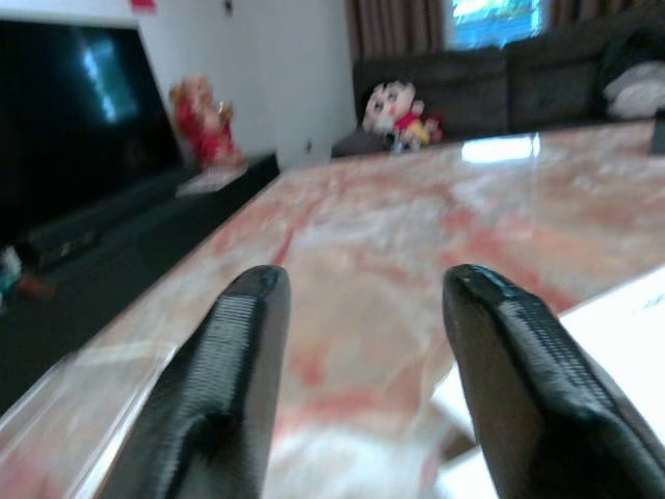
**depth of the surface at (314, 261)
Measure in inches. Round it. Number only.**
20

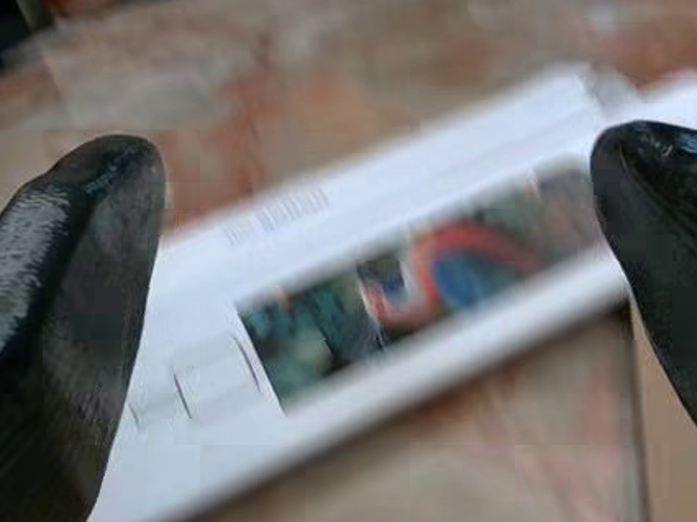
**depth of the surface at (586, 353)
Measure in inches. Round it. Number only.**
8

